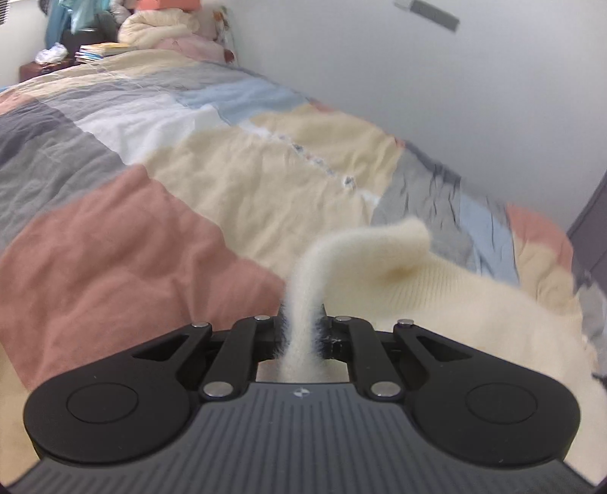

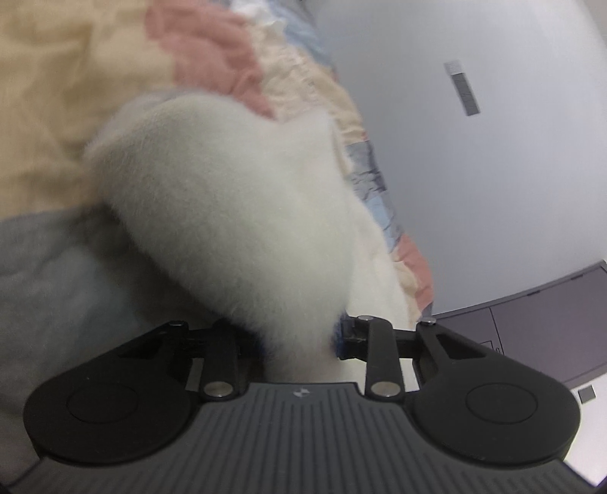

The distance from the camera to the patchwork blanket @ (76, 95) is 0.10 m.
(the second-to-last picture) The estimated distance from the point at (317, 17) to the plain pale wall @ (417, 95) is 0.71 m.
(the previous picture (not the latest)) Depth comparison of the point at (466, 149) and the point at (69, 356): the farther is the point at (466, 149).
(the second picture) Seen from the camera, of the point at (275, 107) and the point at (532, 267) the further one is the point at (532, 267).
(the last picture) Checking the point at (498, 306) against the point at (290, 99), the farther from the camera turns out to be the point at (498, 306).
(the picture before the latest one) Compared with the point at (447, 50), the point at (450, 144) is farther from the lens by 0.28 m.
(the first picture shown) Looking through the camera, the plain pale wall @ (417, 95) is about 1.33 m away.
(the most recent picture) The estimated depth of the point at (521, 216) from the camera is 1.56 m.
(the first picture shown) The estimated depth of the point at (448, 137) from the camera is 1.40 m.
